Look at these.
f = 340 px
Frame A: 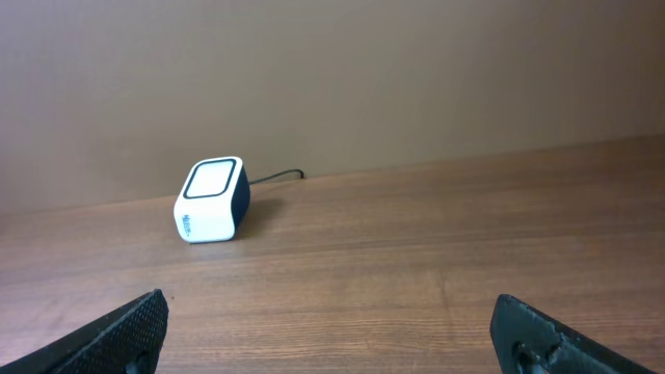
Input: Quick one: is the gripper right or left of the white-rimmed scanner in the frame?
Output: Right
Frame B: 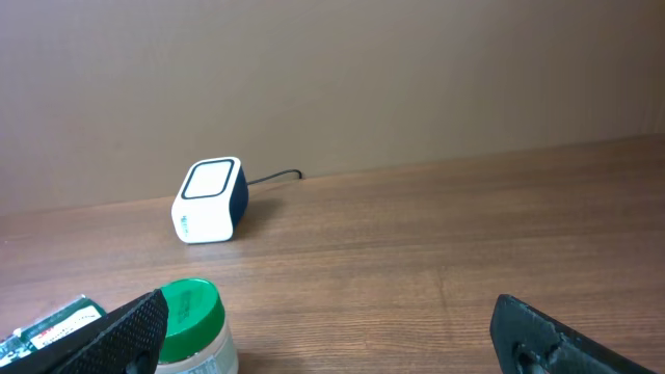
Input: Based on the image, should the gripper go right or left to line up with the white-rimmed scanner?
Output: Left
